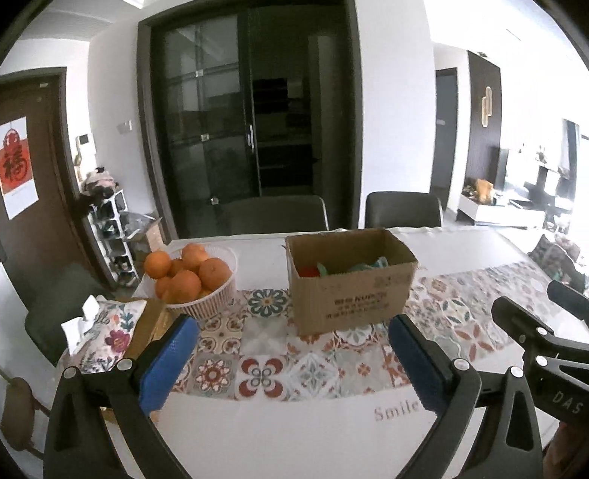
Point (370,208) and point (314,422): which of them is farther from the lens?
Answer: point (370,208)
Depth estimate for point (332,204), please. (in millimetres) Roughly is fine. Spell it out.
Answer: one thousand nine hundred millimetres
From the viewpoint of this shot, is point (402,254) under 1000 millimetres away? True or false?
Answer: true
